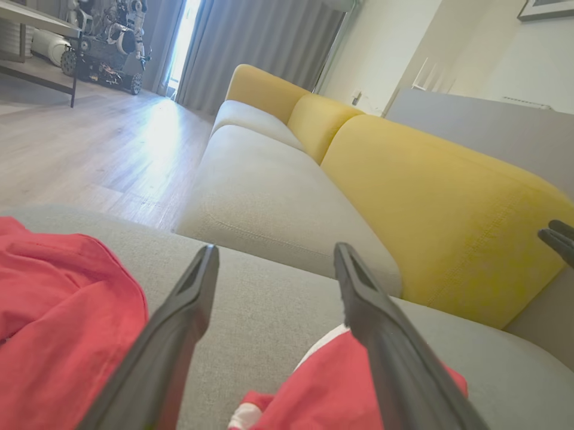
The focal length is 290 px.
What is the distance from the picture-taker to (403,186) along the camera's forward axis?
37.35 inches

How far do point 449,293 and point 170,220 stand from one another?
981mm

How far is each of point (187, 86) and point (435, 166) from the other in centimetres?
326.4

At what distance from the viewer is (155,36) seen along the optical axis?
3116 millimetres

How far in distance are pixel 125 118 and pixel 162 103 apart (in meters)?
1.057

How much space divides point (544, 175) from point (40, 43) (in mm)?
3731

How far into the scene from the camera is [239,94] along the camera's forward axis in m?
2.765

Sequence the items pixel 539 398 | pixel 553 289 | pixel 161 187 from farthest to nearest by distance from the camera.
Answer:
1. pixel 161 187
2. pixel 553 289
3. pixel 539 398

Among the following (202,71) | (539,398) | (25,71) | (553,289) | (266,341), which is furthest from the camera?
(202,71)

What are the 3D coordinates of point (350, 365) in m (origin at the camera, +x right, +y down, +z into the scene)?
(0.062, 0.147, 0.281)

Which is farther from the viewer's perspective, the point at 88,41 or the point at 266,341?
the point at 88,41

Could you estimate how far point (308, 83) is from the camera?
3.581 metres

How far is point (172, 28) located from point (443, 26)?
106.75 inches

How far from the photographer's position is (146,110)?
2.490 meters

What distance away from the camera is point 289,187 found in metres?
0.879

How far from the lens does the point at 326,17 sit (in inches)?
131.15

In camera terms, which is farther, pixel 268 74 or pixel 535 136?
pixel 268 74

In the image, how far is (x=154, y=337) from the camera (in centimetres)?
6.7

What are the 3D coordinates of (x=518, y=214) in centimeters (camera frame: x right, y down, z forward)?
(50.4, -0.2, 64.6)

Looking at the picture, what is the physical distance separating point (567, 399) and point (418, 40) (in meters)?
1.887

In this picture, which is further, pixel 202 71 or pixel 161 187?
pixel 202 71

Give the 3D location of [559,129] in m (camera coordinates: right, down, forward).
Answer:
(0.812, -0.255, 0.881)

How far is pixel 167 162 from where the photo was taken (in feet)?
5.508
